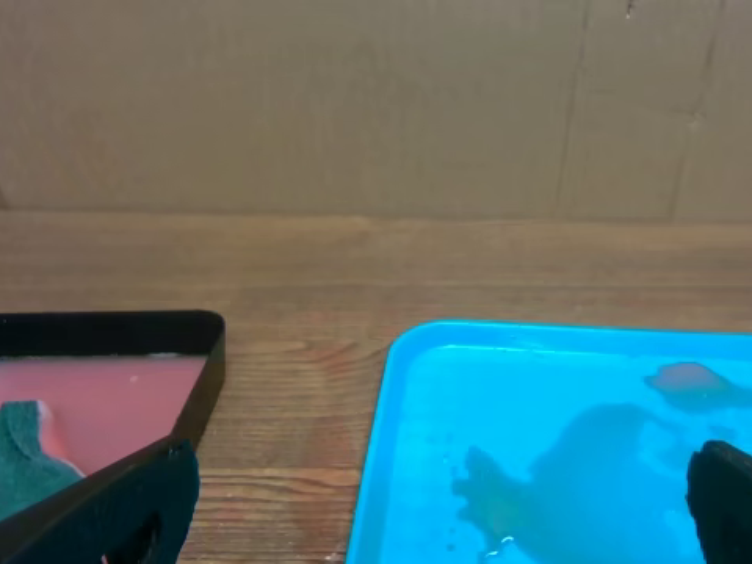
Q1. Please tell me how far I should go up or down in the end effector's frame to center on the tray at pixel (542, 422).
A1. Down: 15.0 centimeters

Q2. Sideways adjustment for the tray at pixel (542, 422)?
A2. Right: 6.3 centimeters

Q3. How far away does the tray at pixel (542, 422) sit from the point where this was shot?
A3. About 32.4 centimeters

